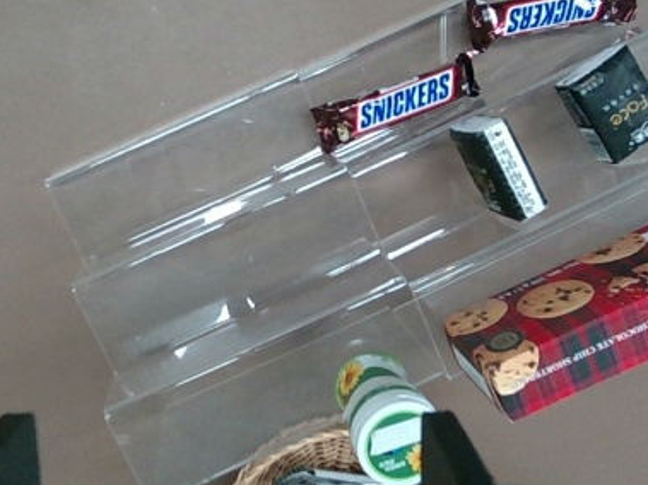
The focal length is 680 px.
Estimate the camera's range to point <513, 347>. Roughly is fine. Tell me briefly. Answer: Maybe 425 millimetres.
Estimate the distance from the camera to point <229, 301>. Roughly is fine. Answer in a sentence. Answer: I'd say 592 millimetres.
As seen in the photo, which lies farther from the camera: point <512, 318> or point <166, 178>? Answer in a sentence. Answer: It would be point <166, 178>.
